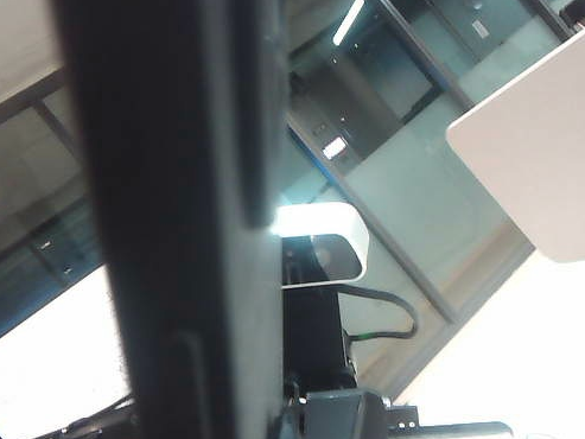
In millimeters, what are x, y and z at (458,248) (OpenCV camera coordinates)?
(1033, 181, 3345)

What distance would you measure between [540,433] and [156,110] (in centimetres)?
72.2

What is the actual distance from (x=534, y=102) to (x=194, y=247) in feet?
2.773

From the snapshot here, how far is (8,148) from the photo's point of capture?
117.98 inches

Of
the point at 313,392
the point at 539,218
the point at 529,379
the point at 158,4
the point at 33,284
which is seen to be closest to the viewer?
the point at 158,4

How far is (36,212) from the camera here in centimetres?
308.2

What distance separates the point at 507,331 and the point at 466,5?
10.526ft

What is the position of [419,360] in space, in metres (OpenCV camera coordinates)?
(0.755, 0.836, 3.199)

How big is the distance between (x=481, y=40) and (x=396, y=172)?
42.14 inches

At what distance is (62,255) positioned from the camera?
3.079 m

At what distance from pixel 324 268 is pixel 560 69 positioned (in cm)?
66.0

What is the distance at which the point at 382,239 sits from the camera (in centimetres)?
329.7

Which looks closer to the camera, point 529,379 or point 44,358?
point 529,379

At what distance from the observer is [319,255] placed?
21.1 cm

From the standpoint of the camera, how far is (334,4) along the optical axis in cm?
355.8

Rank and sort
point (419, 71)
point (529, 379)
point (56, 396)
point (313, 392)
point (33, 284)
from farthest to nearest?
point (419, 71) → point (33, 284) → point (56, 396) → point (529, 379) → point (313, 392)

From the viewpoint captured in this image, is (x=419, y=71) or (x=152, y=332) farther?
(x=419, y=71)

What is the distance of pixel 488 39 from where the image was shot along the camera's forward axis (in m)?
3.571

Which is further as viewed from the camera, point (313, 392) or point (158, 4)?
point (313, 392)

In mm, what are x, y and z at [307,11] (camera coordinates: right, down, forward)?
(101, -1356, 3530)

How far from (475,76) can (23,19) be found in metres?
2.629

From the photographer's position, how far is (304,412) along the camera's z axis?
20.2cm

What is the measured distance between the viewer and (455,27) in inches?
140.60
